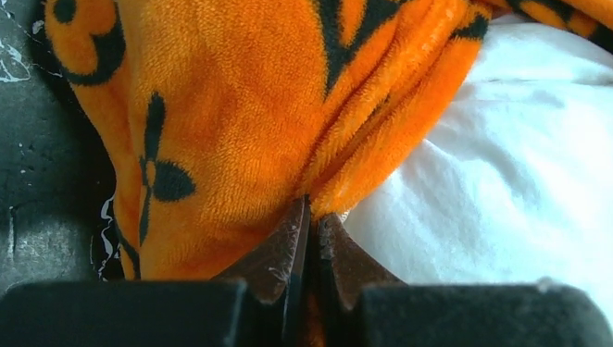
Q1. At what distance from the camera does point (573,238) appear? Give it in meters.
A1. 0.142 m

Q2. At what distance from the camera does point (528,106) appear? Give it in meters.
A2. 0.146 m

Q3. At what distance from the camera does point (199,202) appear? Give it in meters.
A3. 0.133 m

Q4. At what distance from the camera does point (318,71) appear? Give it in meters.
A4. 0.127 m

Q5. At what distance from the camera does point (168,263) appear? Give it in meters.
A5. 0.143 m

